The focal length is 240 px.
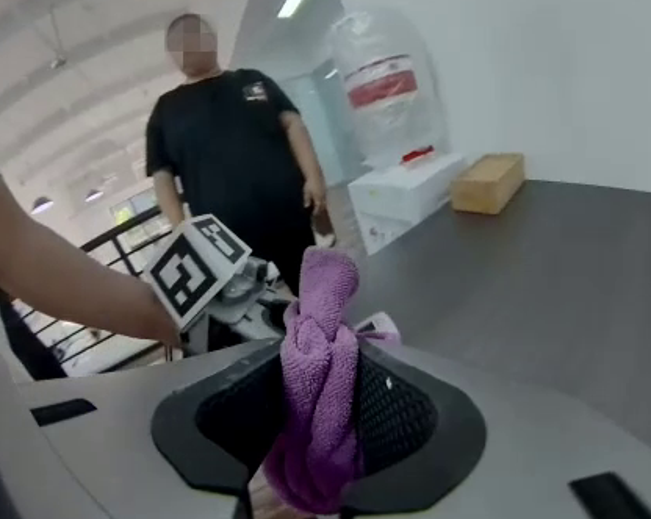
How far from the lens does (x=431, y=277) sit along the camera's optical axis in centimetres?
37.9

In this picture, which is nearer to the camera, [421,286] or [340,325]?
[340,325]

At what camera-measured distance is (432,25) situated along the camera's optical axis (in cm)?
44.6

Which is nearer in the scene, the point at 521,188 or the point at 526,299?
the point at 526,299

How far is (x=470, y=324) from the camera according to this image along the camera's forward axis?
27.8 centimetres

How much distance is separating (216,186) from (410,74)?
2.090 feet

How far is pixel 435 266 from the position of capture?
1.304 feet

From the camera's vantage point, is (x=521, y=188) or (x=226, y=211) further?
(x=226, y=211)

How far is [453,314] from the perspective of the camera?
30.1 centimetres

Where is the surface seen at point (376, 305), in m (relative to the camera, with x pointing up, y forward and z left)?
(-0.074, 0.370, -0.080)

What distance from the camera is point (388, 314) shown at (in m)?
0.345

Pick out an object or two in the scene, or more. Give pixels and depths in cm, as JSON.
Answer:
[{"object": "purple cloth", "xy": [321, 375], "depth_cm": 9.2}]

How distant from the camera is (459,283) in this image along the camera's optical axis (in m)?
0.343

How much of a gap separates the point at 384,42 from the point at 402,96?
148 millimetres

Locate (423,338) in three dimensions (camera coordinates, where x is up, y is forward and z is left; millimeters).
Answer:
(-103, 290, -124)

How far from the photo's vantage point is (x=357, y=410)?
0.099 meters

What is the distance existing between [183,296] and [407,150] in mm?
630

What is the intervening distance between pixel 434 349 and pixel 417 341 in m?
0.025
